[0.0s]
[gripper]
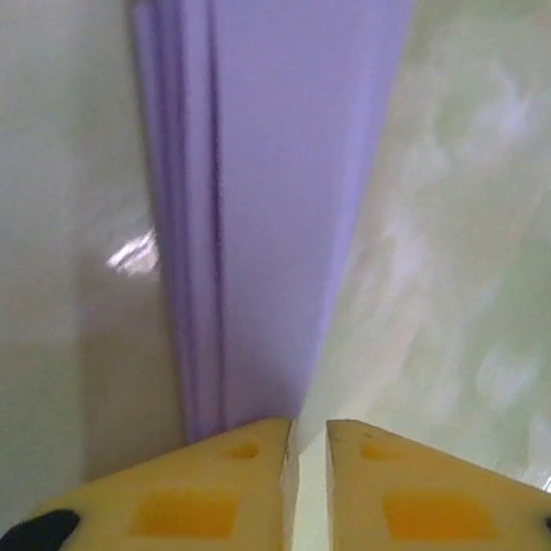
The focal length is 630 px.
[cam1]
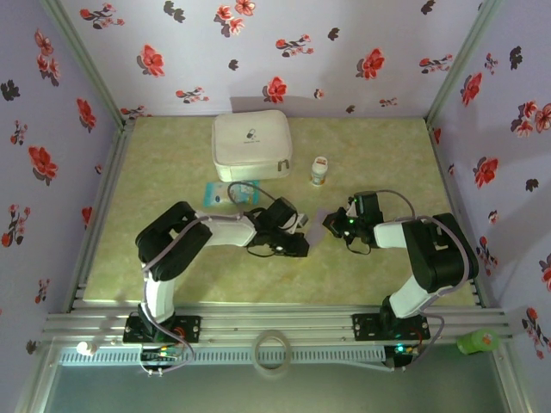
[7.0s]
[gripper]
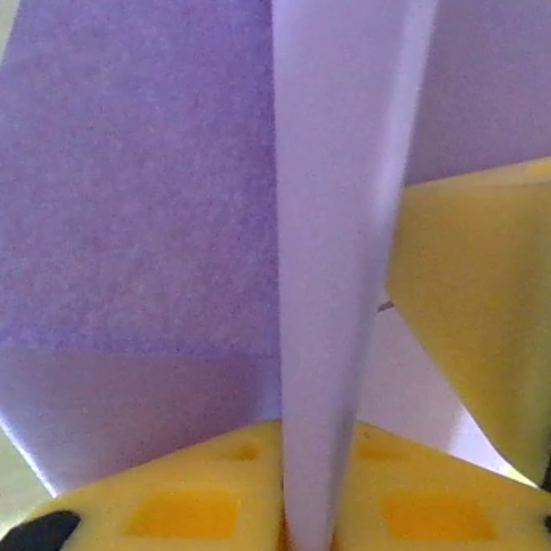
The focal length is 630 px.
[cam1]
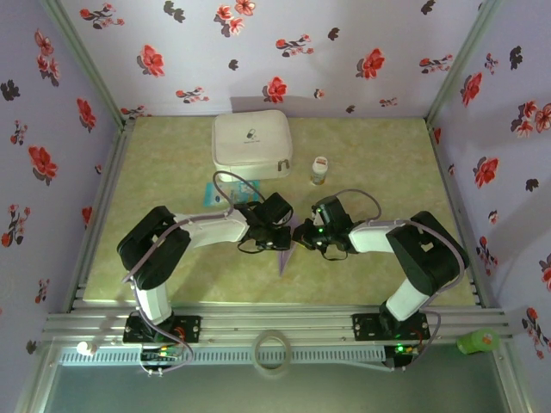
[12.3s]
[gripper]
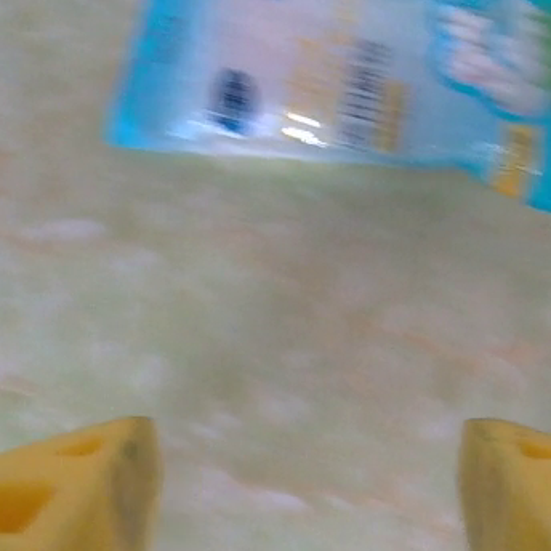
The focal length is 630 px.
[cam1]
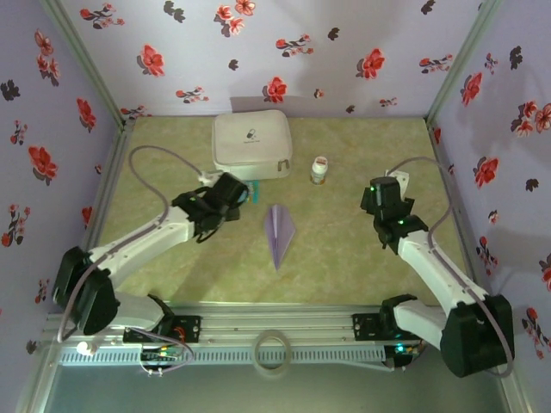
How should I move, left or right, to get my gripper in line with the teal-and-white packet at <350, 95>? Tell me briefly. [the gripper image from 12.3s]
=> Right!
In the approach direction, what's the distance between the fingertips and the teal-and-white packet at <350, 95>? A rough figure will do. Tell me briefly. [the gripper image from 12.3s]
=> About 15 cm along the axis.
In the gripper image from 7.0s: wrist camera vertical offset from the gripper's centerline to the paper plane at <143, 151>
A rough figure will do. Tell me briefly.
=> 4 cm up relative to the gripper axis.
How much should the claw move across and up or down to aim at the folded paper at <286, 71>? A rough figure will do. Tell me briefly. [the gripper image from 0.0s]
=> The offset is 0 cm left and 5 cm up.
